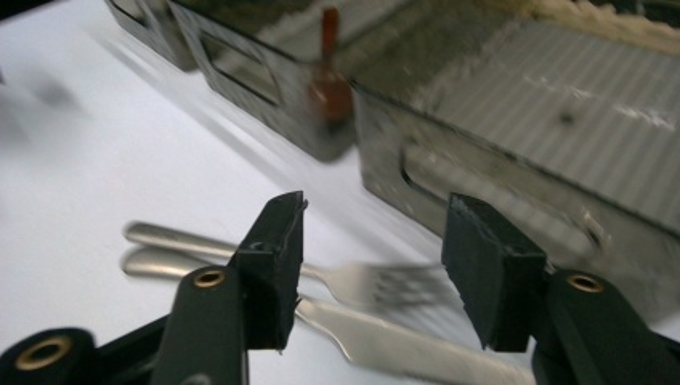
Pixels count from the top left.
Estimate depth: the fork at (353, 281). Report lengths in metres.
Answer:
0.178 m
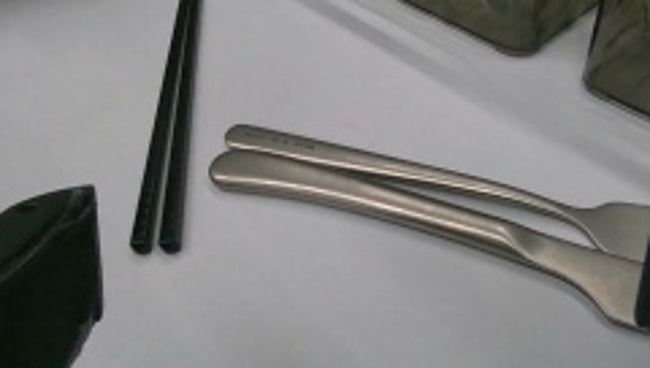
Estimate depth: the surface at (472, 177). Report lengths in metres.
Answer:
0.200 m
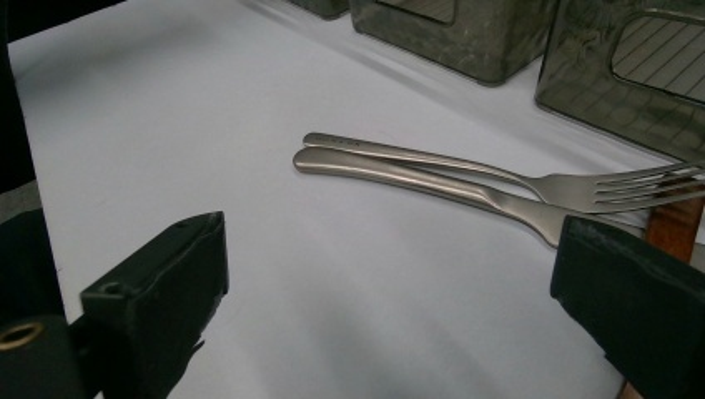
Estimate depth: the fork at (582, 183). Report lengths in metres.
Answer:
0.167 m
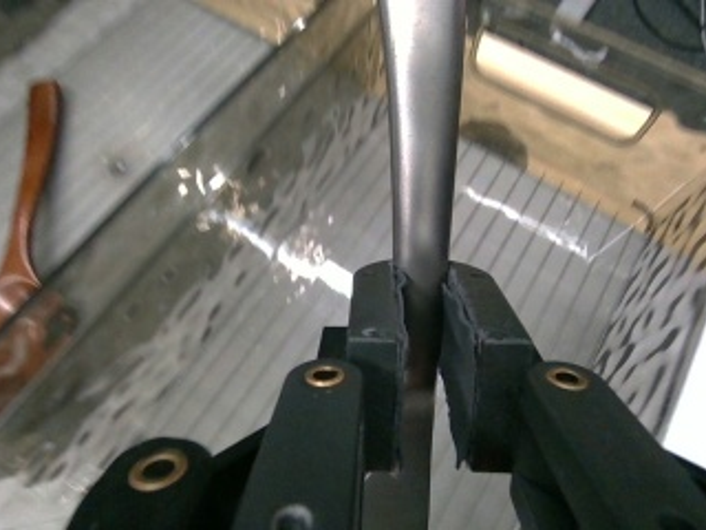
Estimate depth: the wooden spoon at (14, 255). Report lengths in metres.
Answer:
0.218 m
